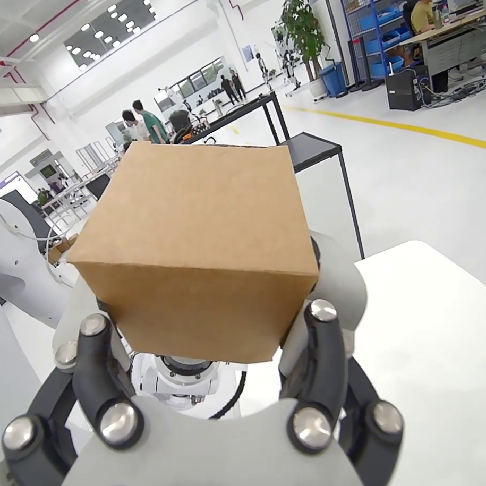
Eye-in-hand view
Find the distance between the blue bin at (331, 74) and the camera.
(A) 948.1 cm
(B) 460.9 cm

(B)

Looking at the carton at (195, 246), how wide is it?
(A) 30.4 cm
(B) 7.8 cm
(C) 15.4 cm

(B)

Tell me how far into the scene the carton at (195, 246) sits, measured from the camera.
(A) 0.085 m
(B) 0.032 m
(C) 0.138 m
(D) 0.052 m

(A)

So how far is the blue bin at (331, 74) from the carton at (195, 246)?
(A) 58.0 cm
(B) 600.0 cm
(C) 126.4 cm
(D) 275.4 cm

(B)

